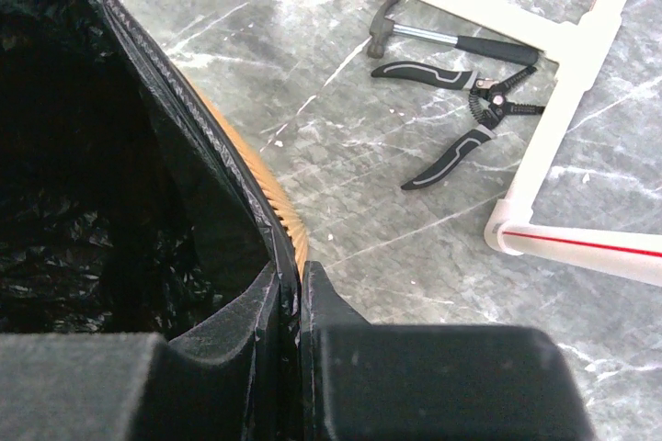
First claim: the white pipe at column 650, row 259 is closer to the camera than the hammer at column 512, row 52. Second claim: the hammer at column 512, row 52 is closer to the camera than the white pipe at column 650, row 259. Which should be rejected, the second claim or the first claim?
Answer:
The second claim.
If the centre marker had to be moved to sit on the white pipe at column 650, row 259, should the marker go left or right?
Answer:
Right.
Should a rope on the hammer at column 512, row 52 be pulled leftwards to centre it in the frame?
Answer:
Yes.
